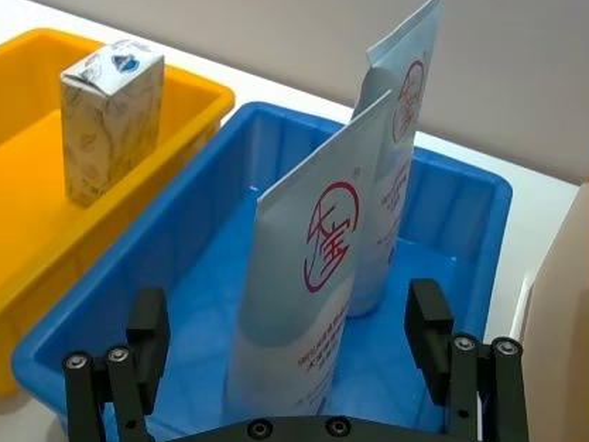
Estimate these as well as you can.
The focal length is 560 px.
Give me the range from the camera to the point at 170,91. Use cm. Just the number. 37.7
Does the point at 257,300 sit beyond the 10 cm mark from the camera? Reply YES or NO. YES
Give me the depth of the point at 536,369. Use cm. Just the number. 27.6
